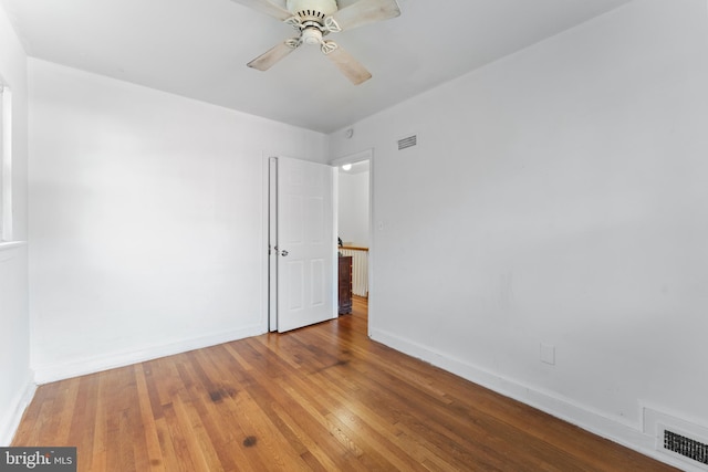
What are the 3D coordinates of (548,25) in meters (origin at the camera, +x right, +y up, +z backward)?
(1.26, 1.37, -1.93)

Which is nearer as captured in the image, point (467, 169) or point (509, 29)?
point (509, 29)

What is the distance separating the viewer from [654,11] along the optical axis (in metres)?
1.67

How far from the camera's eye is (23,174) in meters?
2.18

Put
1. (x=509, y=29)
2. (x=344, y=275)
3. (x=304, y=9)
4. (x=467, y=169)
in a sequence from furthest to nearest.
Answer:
(x=344, y=275) > (x=467, y=169) > (x=509, y=29) > (x=304, y=9)

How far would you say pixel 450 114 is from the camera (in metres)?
2.66

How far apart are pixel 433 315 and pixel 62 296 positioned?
10.5ft

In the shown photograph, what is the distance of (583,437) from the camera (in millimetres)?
1815

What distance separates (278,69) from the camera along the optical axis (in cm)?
244

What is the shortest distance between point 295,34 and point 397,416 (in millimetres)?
2692

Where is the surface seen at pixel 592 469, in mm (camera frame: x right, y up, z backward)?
(1259, -1233, -1562)

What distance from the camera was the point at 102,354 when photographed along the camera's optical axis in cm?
262

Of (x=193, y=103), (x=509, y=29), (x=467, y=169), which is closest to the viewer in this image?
(x=509, y=29)

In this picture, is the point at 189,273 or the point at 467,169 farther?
the point at 189,273

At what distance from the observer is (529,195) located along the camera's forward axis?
217 centimetres

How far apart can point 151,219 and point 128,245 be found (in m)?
0.30

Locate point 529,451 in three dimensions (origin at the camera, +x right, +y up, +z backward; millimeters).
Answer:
(1002, -1233, -1689)

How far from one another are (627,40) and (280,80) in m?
2.45

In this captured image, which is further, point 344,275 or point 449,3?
point 344,275

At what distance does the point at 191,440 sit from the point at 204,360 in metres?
1.17

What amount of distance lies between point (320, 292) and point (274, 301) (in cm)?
63

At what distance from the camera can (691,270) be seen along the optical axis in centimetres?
157

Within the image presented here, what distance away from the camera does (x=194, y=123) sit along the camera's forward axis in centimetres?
306
